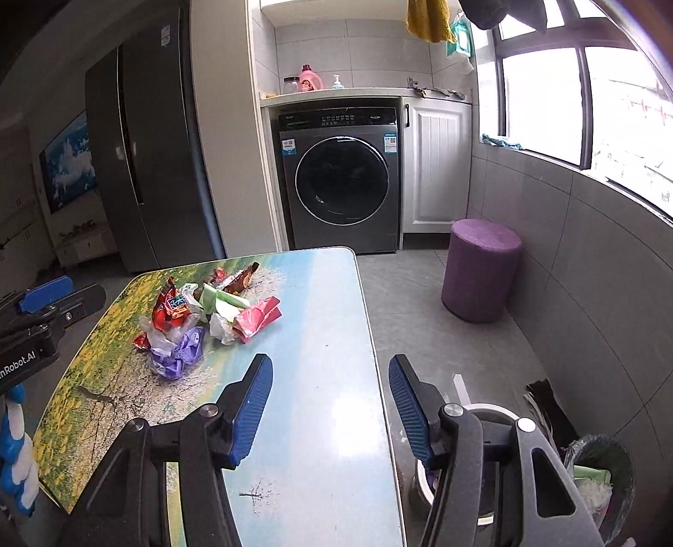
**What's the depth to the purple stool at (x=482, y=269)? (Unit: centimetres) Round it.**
around 85 cm

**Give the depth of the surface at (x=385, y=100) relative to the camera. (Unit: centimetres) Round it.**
around 111 cm

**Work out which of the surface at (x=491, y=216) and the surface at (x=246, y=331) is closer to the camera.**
the surface at (x=246, y=331)

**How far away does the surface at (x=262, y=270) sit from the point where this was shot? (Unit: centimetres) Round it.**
around 51 cm

